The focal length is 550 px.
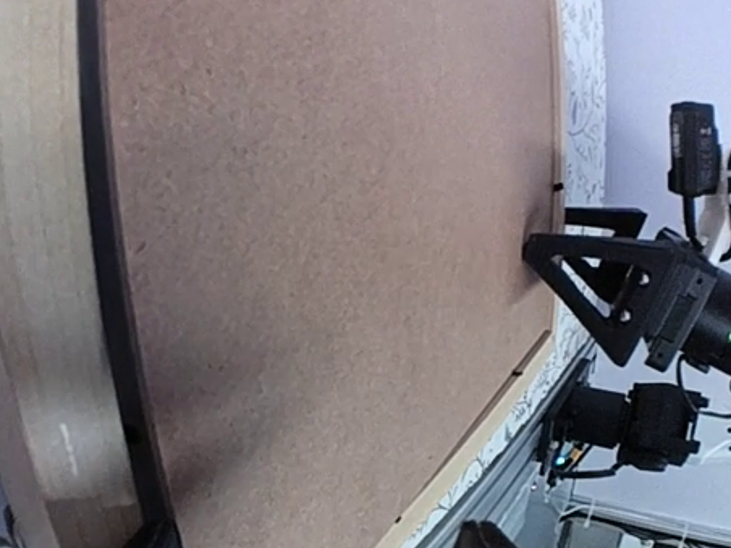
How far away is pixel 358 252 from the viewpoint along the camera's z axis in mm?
152

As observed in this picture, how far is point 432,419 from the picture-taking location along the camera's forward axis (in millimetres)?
211

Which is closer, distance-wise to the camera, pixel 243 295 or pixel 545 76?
pixel 243 295

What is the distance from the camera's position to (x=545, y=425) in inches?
19.29

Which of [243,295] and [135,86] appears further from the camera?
[243,295]

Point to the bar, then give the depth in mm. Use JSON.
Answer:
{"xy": [10, 262], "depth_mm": 66}

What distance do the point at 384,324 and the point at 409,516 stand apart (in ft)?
0.305

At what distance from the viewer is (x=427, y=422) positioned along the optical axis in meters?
0.208

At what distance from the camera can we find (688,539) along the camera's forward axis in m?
0.673

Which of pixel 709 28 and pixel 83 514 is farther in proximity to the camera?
pixel 709 28

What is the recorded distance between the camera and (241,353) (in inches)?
4.58

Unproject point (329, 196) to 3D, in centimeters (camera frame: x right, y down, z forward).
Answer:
(-0.9, -1.9, 13.7)

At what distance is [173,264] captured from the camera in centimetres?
9.8

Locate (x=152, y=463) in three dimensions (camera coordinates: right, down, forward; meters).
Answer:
(-0.041, 0.037, 0.098)

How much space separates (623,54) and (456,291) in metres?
0.615

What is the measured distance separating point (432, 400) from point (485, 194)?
8.9 centimetres

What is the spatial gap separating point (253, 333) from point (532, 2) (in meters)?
0.257

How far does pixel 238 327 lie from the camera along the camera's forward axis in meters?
0.114
